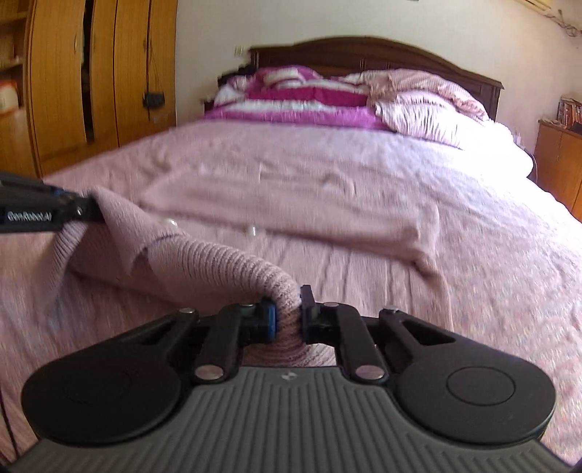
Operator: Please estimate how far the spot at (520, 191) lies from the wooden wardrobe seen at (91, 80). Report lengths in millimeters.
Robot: Around 2542 millimeters, point to point.
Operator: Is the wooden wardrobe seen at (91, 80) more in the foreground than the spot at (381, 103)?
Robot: nope
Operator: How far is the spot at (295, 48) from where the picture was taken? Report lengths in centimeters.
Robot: Roughly 187.5 centimeters.
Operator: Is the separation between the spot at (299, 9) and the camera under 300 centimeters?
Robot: yep
